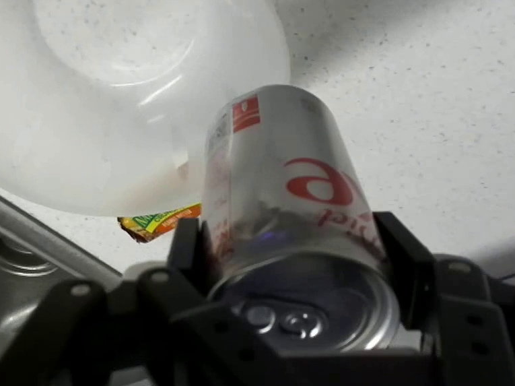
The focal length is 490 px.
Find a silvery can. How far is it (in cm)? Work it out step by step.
Position in the image: (283, 167)
Endpoints: (209, 245), (368, 205)
Size in the image = √((368 - 209)² + (245 - 205)²) = 164 px
True size ≈ 4.9 cm
Depth = focal length · true size / size in the image = 490 · 4.9 / 164 = 14.6 cm
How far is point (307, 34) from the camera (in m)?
0.335
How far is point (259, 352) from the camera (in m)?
0.090
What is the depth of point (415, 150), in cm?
41.9
